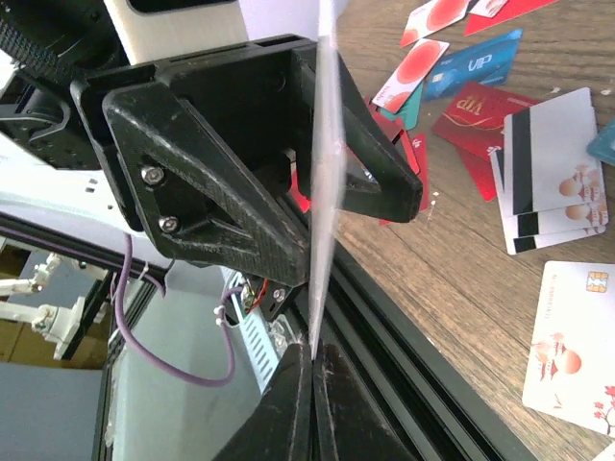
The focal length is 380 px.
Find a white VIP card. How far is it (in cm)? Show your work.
Position in the image: (569, 386)
Endpoints: (568, 262), (568, 421)
Size in pixels = 421 − 262 = 159 px
Physical size ≈ 8.5 cm
Depth = focal length × physical size ÷ size in pixels = 380 × 8.5 ÷ 159 = 20.3 cm
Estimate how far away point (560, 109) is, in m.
0.26
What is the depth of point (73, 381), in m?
3.29
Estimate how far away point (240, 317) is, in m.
0.47
